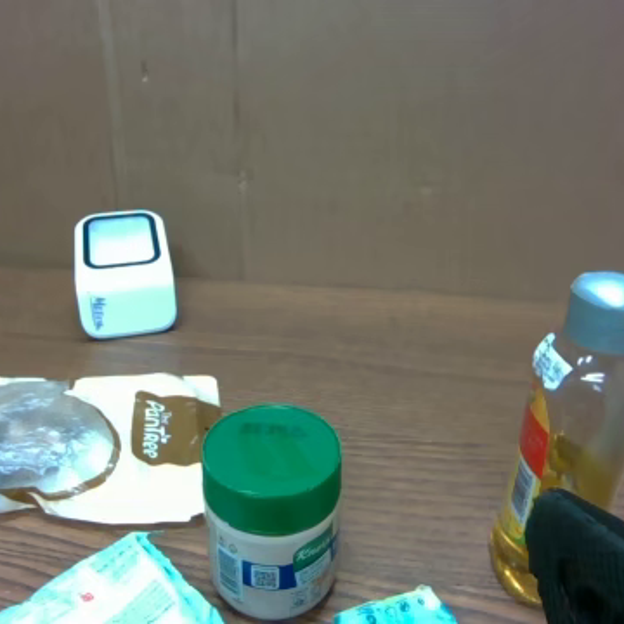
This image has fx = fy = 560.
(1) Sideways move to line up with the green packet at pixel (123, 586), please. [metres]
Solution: Maybe 0.064 m left.
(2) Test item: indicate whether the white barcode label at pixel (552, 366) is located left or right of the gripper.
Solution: For the white barcode label at pixel (552, 366), it's right.
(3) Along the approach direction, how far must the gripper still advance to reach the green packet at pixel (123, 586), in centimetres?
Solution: Roughly 11.2 cm.
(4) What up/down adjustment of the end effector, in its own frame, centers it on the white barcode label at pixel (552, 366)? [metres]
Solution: The up/down offset of the white barcode label at pixel (552, 366) from the tool axis, in the gripper frame, is 0.053 m down.
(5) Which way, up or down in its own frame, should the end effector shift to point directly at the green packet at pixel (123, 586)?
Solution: To aim directly at the green packet at pixel (123, 586), the end effector must shift, in its own frame, down.
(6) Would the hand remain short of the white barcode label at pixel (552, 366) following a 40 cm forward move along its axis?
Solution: No
